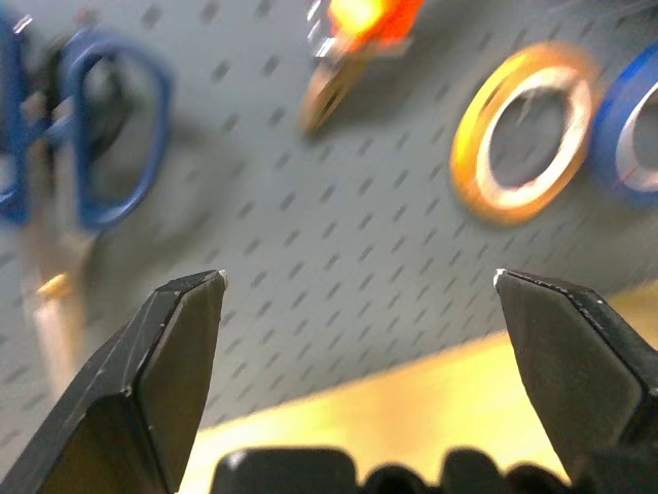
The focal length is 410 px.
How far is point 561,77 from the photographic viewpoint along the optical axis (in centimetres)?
24.2

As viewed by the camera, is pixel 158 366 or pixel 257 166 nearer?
pixel 158 366

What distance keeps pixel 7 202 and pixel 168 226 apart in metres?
0.07

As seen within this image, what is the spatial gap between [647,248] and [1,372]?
508mm

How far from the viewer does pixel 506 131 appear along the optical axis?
0.827ft

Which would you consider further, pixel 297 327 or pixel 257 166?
pixel 297 327

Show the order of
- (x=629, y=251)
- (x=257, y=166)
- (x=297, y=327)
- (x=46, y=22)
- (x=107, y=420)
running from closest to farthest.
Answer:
(x=107, y=420)
(x=46, y=22)
(x=257, y=166)
(x=297, y=327)
(x=629, y=251)

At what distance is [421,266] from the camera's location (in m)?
0.30

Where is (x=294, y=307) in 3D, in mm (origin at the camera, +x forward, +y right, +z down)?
(282, -24, 41)

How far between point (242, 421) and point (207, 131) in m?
0.23

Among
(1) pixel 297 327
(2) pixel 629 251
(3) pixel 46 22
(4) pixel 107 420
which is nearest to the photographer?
(4) pixel 107 420

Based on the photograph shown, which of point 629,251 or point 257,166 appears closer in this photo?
point 257,166

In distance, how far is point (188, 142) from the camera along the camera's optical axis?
0.20 m

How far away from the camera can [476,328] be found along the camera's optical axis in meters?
0.35

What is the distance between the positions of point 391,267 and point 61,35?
222mm

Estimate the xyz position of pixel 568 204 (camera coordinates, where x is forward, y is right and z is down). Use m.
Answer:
(0.307, 0.182, -0.034)

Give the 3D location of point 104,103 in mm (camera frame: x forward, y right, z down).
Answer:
(172, -96, -62)

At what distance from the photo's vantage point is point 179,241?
0.23 metres

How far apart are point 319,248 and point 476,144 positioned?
0.12 meters

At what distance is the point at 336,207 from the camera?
9.82 inches

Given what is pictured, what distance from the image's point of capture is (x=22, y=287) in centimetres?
20.9

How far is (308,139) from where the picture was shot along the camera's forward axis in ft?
0.72

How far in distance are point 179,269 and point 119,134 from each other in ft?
0.27
